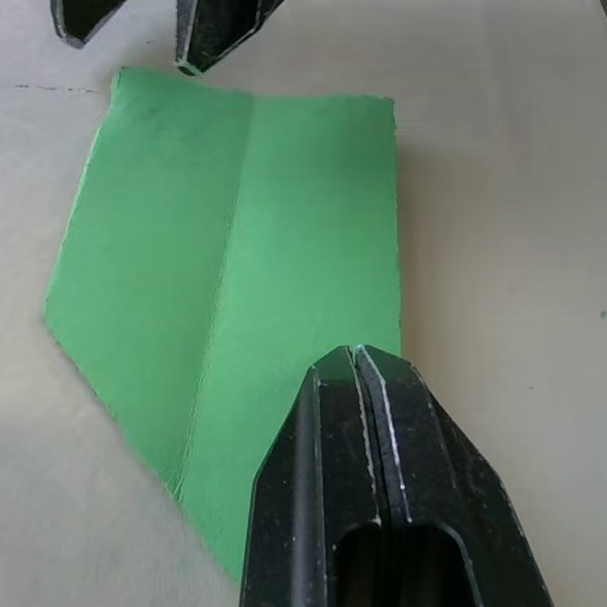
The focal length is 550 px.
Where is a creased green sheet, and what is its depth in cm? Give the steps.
Pixel: (230, 250)
Edges: (45, 307), (397, 349)
Apparent size = sqrt((397 - 45)^2 + (349 - 307)^2) = 354 px
Physical size: about 7.1 cm
Depth = focal length * physical size / apparent size = 550 * 7.1 / 354 = 11.0 cm
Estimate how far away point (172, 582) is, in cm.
8.7
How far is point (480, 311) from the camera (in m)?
0.12
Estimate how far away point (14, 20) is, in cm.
15.1
